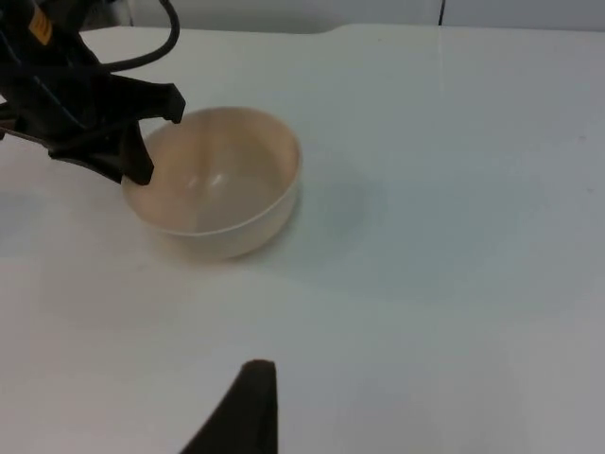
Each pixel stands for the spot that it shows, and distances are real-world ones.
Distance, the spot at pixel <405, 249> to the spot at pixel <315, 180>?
About 11.5 cm

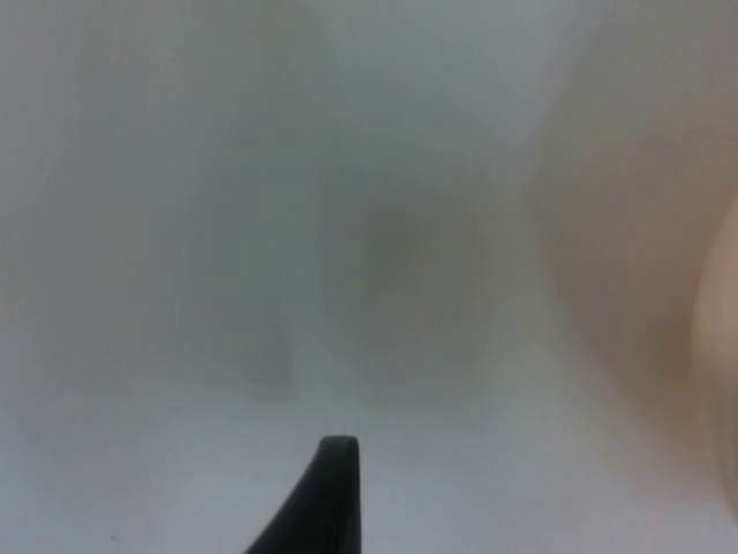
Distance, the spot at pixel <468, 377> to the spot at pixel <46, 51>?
About 10.6 cm

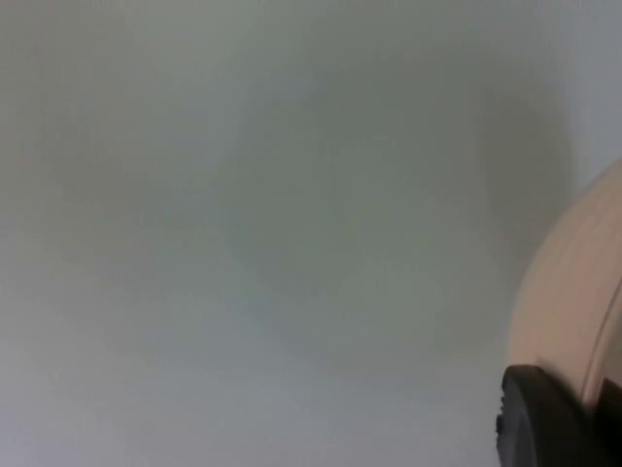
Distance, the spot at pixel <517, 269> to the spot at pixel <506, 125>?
About 6.3 cm

